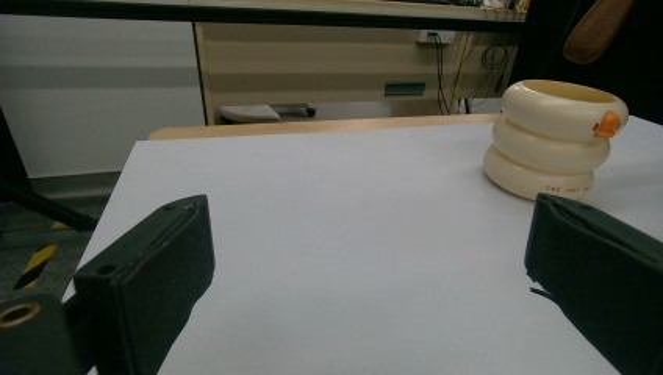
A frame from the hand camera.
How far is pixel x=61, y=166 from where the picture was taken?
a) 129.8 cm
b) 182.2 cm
a
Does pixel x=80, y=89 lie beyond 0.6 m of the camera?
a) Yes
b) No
a
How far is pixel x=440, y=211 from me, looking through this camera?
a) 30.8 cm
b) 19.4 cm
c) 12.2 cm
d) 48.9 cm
a
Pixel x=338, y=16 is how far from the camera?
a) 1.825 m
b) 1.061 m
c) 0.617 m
b
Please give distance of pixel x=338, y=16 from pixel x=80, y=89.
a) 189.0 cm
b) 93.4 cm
b
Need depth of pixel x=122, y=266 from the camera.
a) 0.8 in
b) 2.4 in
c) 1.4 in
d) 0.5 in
b
